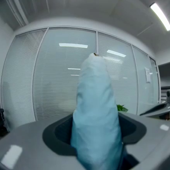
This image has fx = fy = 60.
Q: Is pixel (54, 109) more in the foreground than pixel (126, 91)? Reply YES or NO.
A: YES
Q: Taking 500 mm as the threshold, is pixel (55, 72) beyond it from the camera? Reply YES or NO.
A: YES
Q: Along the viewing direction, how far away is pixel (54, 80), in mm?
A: Approx. 873 mm
